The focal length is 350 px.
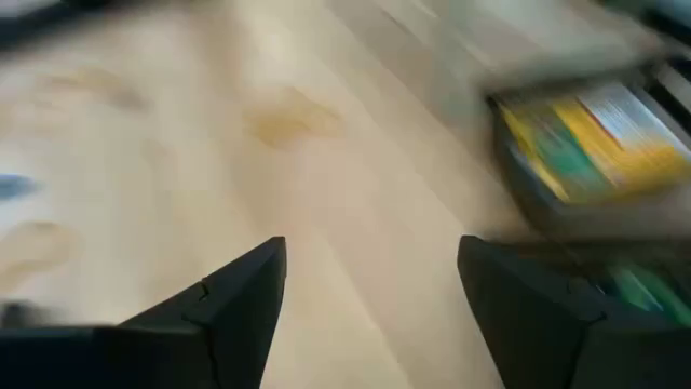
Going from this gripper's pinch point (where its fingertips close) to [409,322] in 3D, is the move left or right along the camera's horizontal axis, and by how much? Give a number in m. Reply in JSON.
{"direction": "right", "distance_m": 0.033}

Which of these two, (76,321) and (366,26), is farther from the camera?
(366,26)

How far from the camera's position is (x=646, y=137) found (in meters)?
0.258

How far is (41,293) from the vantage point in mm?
272

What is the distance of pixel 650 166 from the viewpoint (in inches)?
9.67

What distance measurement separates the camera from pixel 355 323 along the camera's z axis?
236mm

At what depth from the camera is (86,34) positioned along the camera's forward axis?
457mm

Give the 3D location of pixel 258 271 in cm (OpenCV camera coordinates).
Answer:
(-1.9, 1.7, 7.8)

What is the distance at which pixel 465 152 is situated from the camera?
0.973ft

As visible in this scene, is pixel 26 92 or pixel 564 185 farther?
pixel 26 92

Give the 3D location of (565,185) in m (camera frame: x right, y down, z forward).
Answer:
(0.155, -0.005, 0.245)

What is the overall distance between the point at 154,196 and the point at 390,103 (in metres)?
0.231

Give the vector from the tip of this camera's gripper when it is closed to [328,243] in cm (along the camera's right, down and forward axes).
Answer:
(-2.2, 2.0, 15.9)

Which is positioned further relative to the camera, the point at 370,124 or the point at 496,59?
the point at 496,59

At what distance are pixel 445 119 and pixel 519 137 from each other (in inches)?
2.80

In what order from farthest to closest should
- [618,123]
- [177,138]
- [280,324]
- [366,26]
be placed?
[366,26] > [177,138] > [618,123] > [280,324]

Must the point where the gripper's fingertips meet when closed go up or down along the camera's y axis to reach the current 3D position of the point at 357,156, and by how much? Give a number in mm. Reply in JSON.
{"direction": "up", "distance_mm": 50}

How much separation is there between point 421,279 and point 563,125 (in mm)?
163

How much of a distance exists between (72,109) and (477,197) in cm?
42.7

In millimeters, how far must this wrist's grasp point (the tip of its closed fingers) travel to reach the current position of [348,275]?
150

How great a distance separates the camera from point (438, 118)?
0.319m

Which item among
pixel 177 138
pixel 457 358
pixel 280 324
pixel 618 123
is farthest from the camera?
pixel 177 138

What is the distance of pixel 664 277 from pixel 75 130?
0.519 m

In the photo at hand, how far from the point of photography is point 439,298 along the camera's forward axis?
0.781 ft

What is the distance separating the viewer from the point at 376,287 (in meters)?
0.246

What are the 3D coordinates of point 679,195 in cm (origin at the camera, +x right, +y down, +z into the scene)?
(24.5, 0.2, 25.3)

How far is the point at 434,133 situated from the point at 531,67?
0.418 ft
